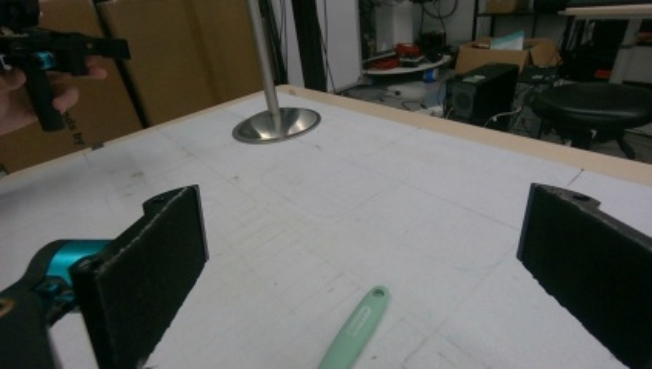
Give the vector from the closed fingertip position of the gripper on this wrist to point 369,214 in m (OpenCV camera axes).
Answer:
(0.033, 0.022, 0.204)

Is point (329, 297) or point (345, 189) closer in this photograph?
point (329, 297)

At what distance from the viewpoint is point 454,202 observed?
1.031 feet

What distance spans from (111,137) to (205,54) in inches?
26.08

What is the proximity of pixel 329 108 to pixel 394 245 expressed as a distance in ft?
1.25

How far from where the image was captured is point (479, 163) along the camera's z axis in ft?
1.21

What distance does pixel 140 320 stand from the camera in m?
0.06

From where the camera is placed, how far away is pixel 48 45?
33.3cm

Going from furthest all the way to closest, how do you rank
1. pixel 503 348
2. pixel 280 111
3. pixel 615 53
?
pixel 615 53, pixel 280 111, pixel 503 348

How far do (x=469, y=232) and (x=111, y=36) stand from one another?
75.27 inches

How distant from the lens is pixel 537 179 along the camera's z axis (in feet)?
1.08

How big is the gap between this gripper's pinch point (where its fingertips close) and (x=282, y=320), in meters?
0.15

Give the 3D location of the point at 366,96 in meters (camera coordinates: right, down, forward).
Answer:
(0.342, -0.730, 2.774)

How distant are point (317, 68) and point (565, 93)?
95.3 centimetres

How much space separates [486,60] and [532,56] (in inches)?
11.47

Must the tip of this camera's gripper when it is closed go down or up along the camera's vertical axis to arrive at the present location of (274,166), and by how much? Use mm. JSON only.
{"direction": "up", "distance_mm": 29}

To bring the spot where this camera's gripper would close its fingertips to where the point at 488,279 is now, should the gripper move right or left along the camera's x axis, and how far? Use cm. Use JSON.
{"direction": "right", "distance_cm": 10.5}

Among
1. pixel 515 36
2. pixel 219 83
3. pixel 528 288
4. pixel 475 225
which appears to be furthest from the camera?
pixel 515 36

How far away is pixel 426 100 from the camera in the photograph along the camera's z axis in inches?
98.71

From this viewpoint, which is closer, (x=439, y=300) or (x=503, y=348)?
(x=503, y=348)

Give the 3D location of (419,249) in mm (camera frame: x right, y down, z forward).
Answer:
(74, 52, 266)

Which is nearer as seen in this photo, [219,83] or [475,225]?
[475,225]

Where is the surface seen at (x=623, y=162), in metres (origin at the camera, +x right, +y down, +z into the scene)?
(0.300, -0.022, 0.334)

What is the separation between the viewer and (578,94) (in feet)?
3.39

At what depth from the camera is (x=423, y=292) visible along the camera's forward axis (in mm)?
230

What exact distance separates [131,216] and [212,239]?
4.93 inches

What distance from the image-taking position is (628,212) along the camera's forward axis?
0.27 metres
